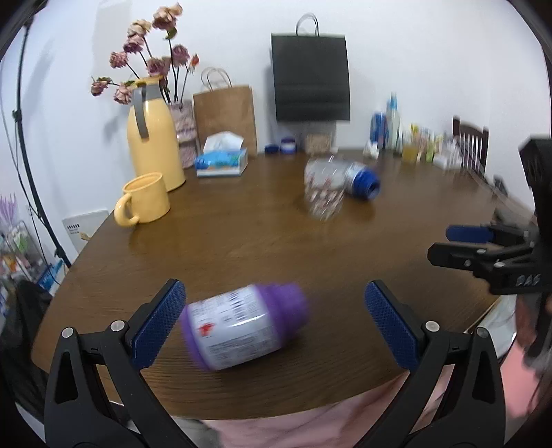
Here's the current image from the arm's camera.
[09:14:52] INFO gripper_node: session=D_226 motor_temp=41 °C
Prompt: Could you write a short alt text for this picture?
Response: A robot gripper's dark jaws reach toward a purple and white container lying on a brown table, with a yellow mug and other household items behind it.

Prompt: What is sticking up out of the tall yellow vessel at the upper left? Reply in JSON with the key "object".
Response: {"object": "flowers"}

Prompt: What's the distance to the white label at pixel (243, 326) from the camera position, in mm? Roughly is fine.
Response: It's 127 mm away.

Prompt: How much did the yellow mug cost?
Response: The photo gives no way to tell what the yellow mug cost.

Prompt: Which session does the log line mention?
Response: D_226

